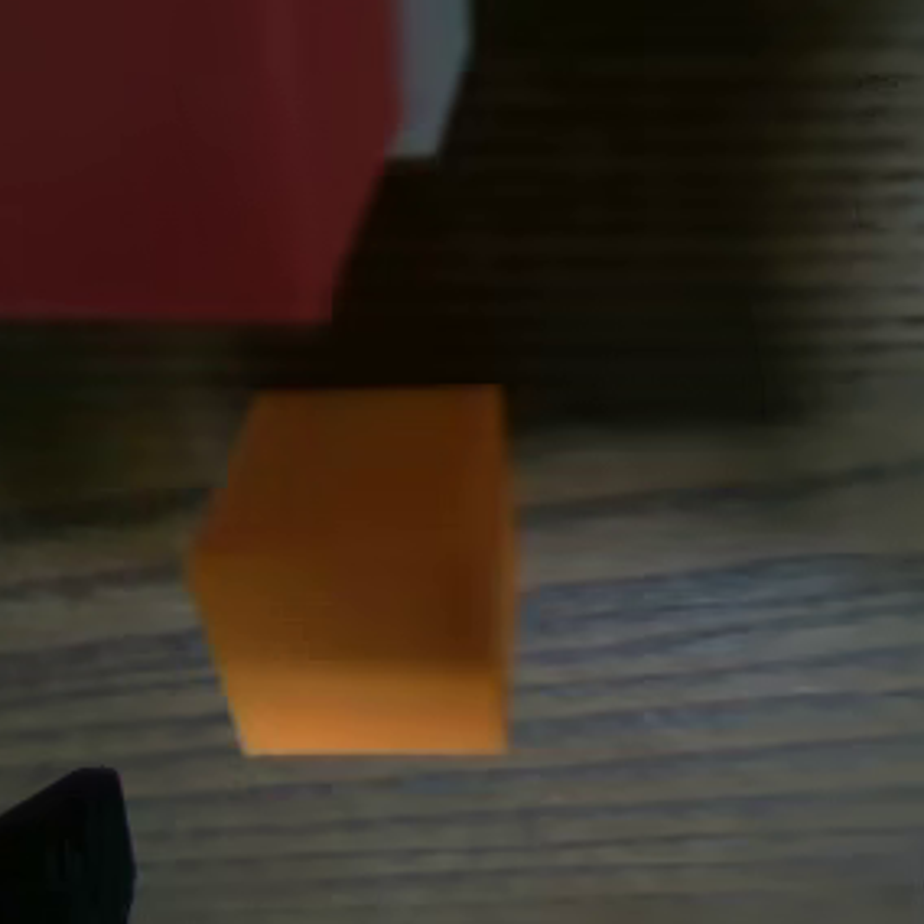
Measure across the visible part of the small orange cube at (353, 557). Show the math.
Actual span ≈ 3.5 cm
Opposite edges: (353, 392), (353, 753)
Apparent span = 753 - 392 = 361 px
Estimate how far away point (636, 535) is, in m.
0.117
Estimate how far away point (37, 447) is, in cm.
11.4
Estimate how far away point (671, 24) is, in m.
0.087
